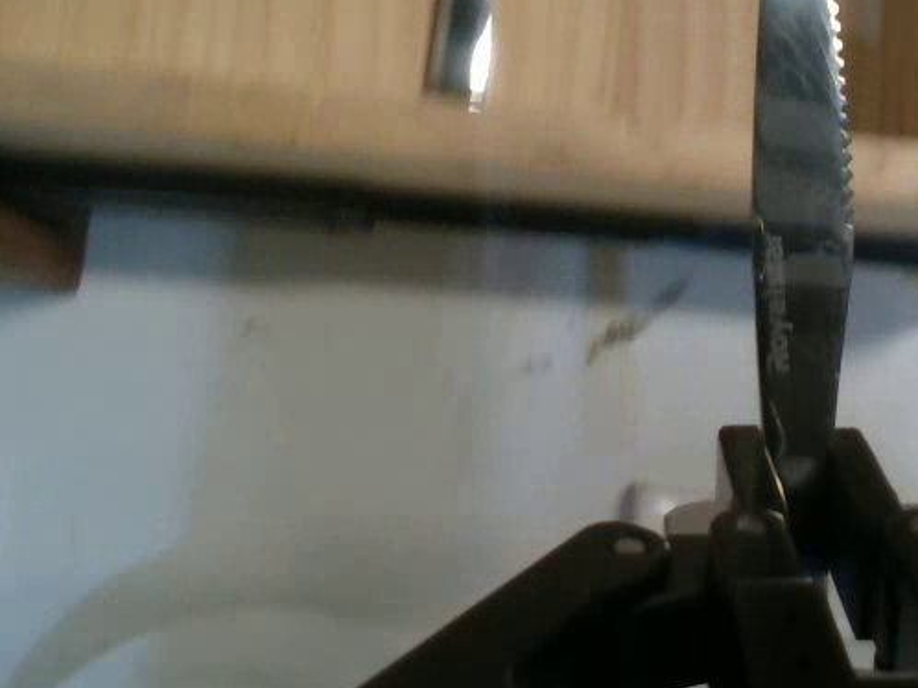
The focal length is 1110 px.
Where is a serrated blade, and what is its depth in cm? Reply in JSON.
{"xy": [800, 124], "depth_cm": 16.4}
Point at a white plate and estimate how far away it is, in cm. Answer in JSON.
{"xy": [231, 681], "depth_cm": 36.0}
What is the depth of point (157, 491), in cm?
37.6
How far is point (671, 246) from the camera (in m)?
0.392
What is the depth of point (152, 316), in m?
0.383
